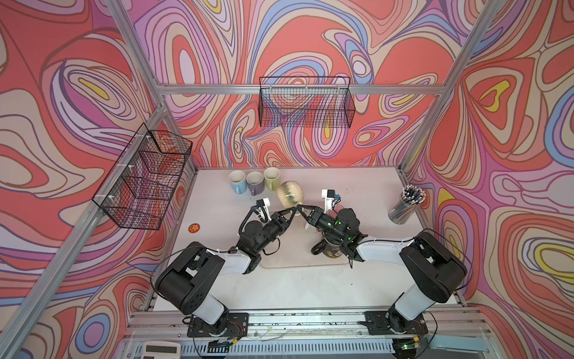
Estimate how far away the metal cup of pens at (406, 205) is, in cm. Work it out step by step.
Edge pixels: (395, 223), (418, 187)
Actual span: about 19.3 cm
Apparent span = sqrt((418 - 395)^2 + (223 - 187)^2) = 43 px
Focal length: about 220 px
Depth = focal length * actual span / apparent span = 220 * 19.3 / 43 = 98.7 cm
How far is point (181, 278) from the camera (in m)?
0.468
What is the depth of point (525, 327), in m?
0.628
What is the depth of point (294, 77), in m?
0.907
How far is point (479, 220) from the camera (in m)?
0.770
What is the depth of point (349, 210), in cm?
69.1
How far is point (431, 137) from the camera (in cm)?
103.4
